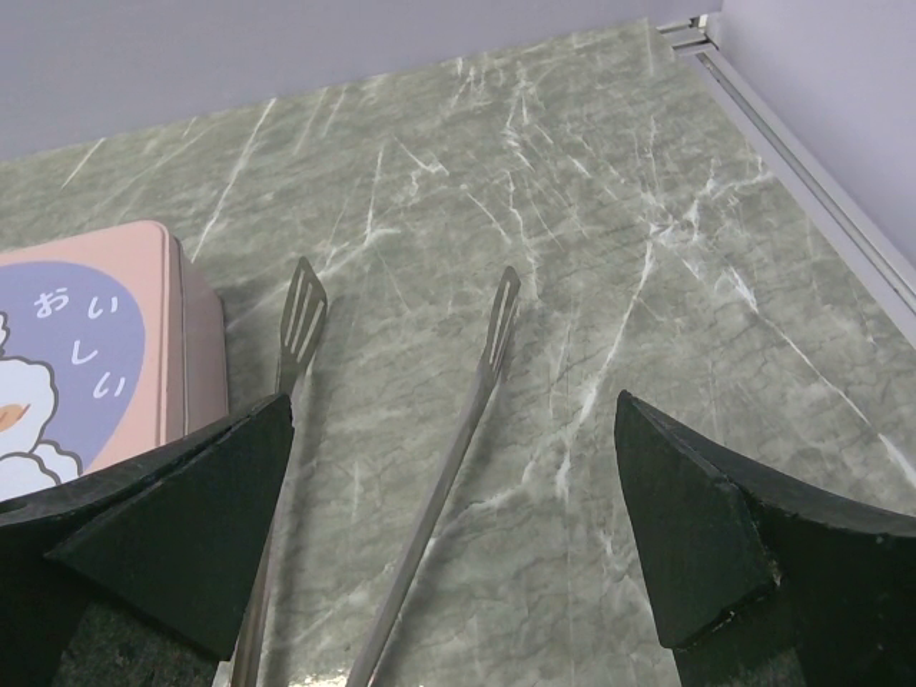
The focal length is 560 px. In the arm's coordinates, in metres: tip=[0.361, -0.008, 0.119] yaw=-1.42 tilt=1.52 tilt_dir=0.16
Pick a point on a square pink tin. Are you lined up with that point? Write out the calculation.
Square pink tin: pixel (112, 342)
Spot straight below the gripper: (497, 541)
Offset right in the image ≈ -0.166 m
Offset up in the image ≈ 0.075 m
Image right, in the arm's axes = (cos(yaw), sin(yaw)) = (cos(-1.42), sin(-1.42)) = (0.150, -0.989)
Image up, in the arm's axes = (-sin(yaw), cos(yaw)) = (0.989, 0.150)
Move = offset right × image right + offset up × image up = -0.166 × (0.150, -0.989) + 0.075 × (0.989, 0.150) = (0.049, 0.175) m
Goal = tip + move = (0.361, -0.008) + (0.049, 0.175) = (0.410, 0.167) m
Length of the move = √(0.049² + 0.175²) = 0.182 m
Lined up (within 0.02 m)? 0.182 ≥ 0.02, so no
